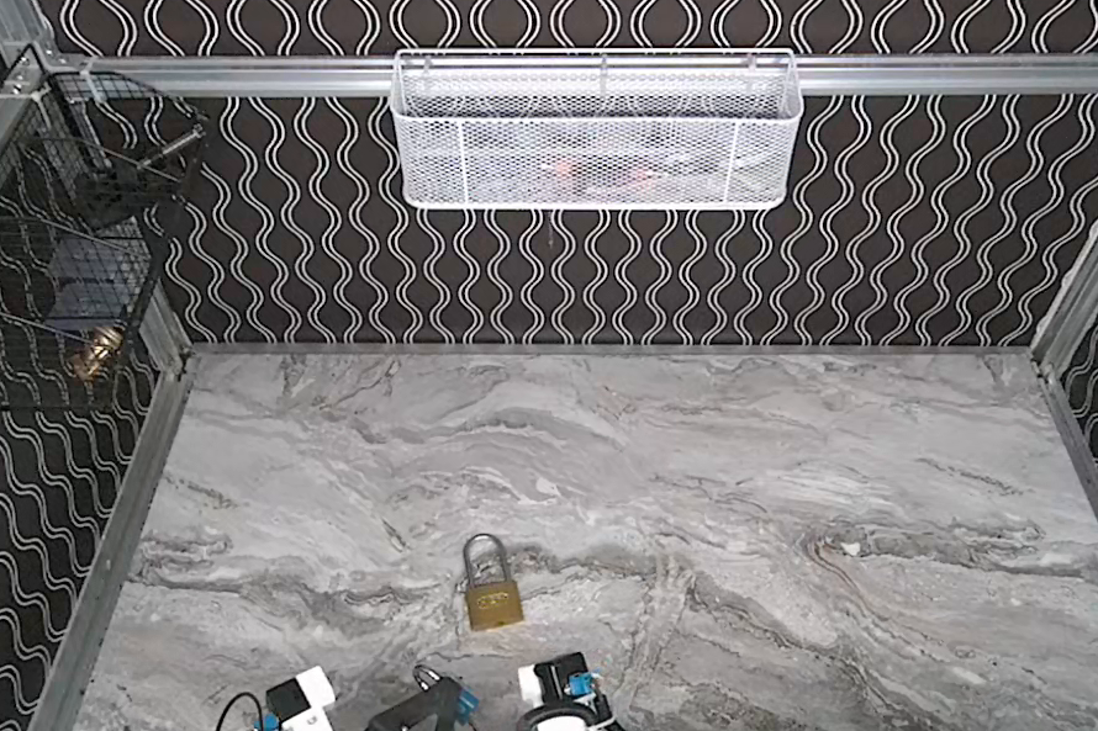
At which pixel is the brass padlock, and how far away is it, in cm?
(489, 602), 98.2 cm
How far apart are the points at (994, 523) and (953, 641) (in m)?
0.173
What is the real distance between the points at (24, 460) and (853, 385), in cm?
96.8
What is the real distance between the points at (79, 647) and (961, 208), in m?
1.137
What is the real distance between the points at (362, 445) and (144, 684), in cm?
35.9
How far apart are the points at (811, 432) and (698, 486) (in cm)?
17.0
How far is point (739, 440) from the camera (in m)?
1.146
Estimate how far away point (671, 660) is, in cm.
95.5
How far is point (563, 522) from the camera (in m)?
1.067
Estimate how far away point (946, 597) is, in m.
1.000
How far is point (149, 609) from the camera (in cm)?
99.0
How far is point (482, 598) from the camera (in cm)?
98.6
